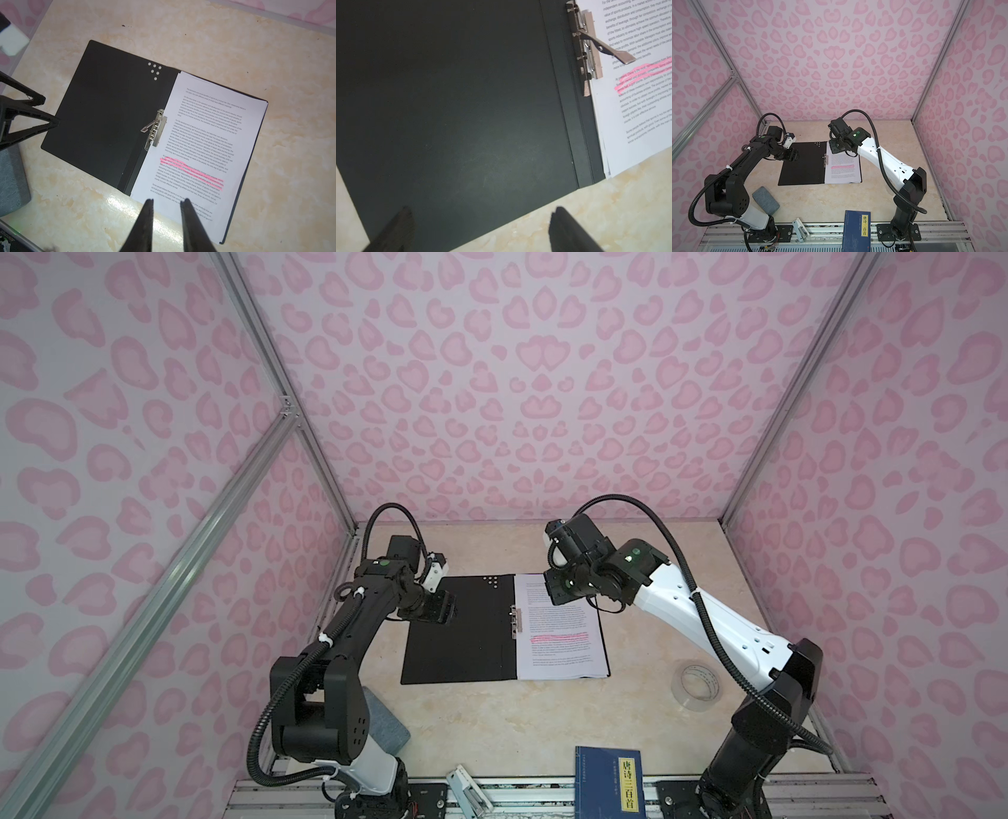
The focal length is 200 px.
**Question:** In the wrist camera image, what side-to-side and up-down translation aligns the tool tip with the metal clip located at (585, 43)?
1: left by 0.117 meters, then down by 0.044 meters
2: right by 0.117 meters, then up by 0.044 meters
3: left by 0.117 meters, then up by 0.044 meters
4: right by 0.117 meters, then down by 0.044 meters
**Answer:** 2

**Question:** gap between jaw tips and the files located at (651, 33)?
1: 0.289 meters
2: 0.480 meters
3: 0.174 meters
4: 0.105 meters
**Answer:** 1

